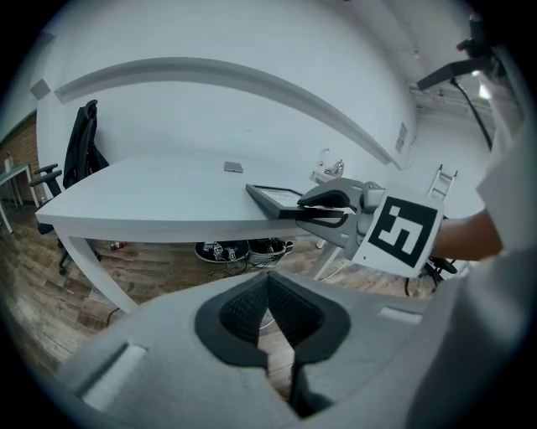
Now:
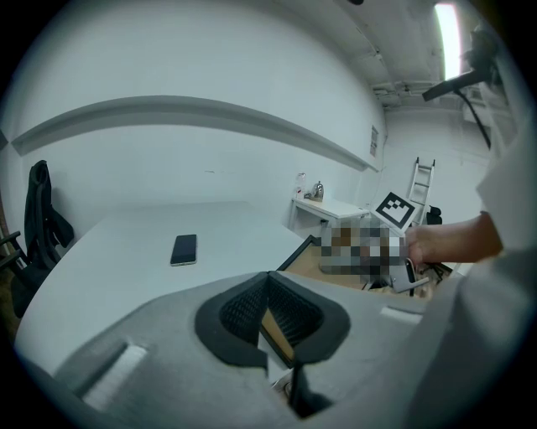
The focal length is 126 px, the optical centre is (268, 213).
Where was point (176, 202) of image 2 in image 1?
[214, 151]
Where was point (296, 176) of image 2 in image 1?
[321, 151]
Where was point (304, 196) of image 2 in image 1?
[325, 171]
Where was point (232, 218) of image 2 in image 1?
[265, 165]
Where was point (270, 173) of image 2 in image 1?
[299, 142]
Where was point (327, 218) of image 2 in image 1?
hidden
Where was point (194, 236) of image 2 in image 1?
[238, 164]
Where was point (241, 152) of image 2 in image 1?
[277, 119]
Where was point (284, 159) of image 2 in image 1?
[313, 133]
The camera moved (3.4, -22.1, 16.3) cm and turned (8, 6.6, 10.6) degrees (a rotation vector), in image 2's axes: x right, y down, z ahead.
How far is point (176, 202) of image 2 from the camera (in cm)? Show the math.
In image 1: (214, 151)
Lens distortion: too large to triangulate
Estimated depth ≈ 88.2 cm
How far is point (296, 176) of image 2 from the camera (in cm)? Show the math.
In image 1: (321, 151)
Lens distortion: too large to triangulate
Estimated depth ≈ 136.7 cm
